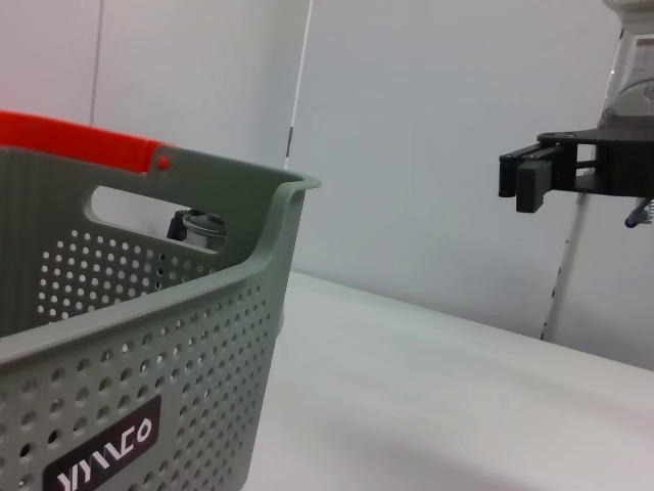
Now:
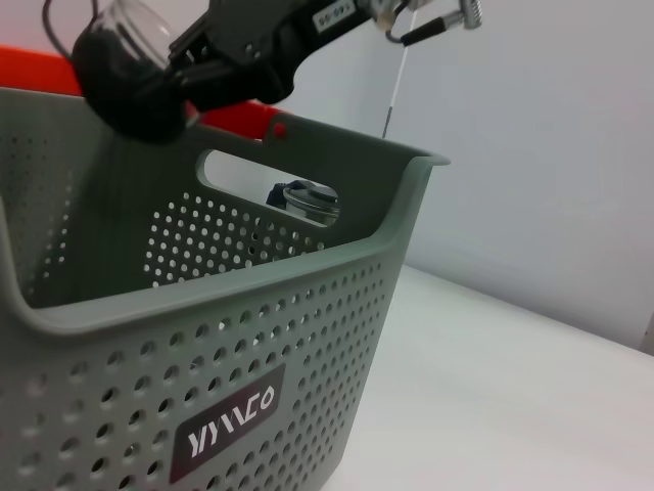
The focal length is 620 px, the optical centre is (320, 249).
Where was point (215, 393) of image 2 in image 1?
[82, 432]
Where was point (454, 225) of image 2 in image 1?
[361, 236]
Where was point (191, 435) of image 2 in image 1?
[61, 475]
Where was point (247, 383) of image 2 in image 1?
[118, 418]
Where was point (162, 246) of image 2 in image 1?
[55, 285]
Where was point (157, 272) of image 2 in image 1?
[52, 312]
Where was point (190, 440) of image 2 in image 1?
[60, 480]
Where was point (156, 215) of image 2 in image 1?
[46, 255]
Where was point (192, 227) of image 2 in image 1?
[84, 264]
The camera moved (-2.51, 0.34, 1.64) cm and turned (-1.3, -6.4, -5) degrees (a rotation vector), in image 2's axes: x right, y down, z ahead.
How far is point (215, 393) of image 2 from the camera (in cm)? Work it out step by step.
Same point in image 1: (82, 432)
Lens distortion: small
Without the rotation = (82, 432) rotated by (1.3, 6.4, 5) degrees = (146, 393)
Shift in x = 146 − 215 = -69 px
Pixels from centre = 146 − 320 = -174 px
Depth = (focal length × move right − pixels from centre × move ahead) / shift = (620 × (-2.51) − (-174) × 1.64) / (-69) = (-1556.2 − (-285.36)) / (-69) = -1270.84 / (-69) = 18.4 cm
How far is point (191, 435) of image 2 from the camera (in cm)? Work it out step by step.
Same point in image 1: (61, 475)
Lens distortion: small
Without the rotation = (61, 475) rotated by (1.3, 6.4, 5) degrees = (124, 431)
Shift in x = 124 − 191 = -67 px
Pixels from centre = 124 − 320 = -196 px
Depth = (focal length × move right − pixels from centre × move ahead) / shift = (620 × (-2.51) − (-196) × 1.64) / (-67) = (-1556.2 − (-321.44)) / (-67) = -1234.76 / (-67) = 18.4 cm
